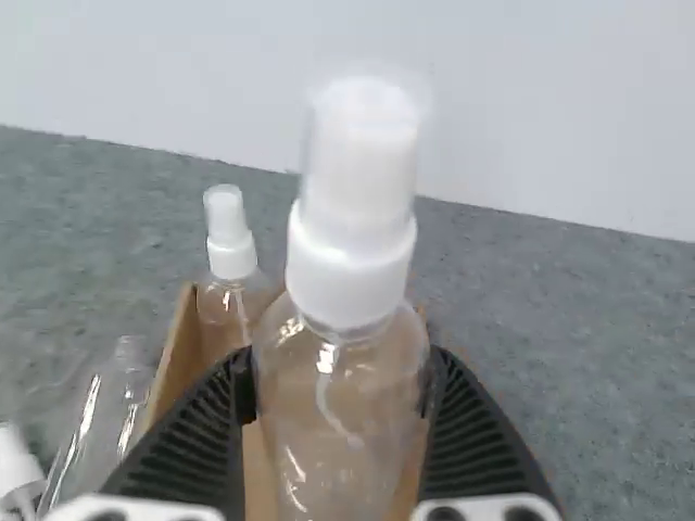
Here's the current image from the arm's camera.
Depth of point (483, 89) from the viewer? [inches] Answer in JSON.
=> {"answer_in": 19.5}
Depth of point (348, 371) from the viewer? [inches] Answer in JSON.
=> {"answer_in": 4.1}
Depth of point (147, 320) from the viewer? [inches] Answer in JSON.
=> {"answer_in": 15.9}
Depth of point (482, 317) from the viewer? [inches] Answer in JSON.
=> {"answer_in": 17.5}
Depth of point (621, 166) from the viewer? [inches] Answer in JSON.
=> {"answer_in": 21.3}
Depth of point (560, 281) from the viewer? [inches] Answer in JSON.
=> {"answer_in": 19.0}
